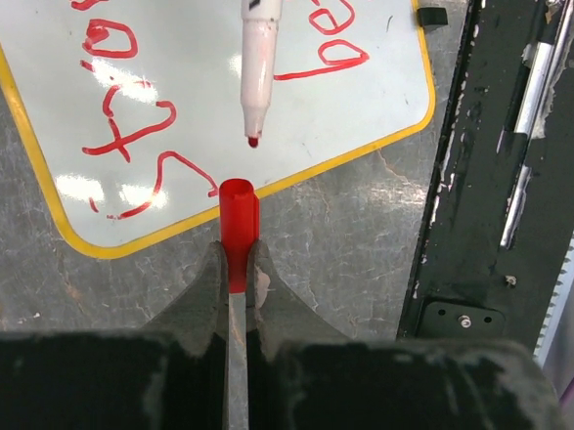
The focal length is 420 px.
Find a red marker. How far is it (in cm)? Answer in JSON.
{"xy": [237, 195], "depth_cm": 12.8}
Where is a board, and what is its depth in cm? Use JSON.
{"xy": [110, 34], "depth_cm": 20.1}
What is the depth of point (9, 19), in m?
0.181
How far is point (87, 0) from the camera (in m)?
0.196
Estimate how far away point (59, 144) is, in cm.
19.3
